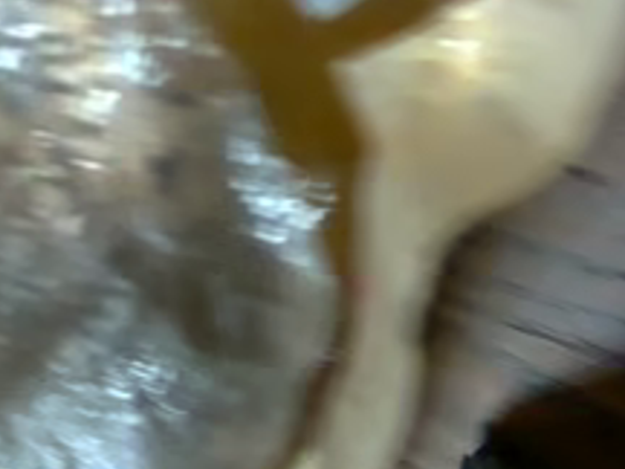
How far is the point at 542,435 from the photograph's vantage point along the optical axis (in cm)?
9.8

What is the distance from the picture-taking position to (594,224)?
3.27 inches

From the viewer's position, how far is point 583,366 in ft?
0.30

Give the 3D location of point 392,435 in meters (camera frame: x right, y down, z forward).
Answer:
(0.008, 0.022, 0.109)

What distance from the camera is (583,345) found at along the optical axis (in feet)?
0.30

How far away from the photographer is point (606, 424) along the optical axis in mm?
94

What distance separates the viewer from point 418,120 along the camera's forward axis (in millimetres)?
84

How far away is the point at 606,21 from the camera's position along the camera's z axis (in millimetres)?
74

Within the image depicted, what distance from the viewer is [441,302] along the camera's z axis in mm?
95

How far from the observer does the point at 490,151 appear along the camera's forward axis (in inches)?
3.31
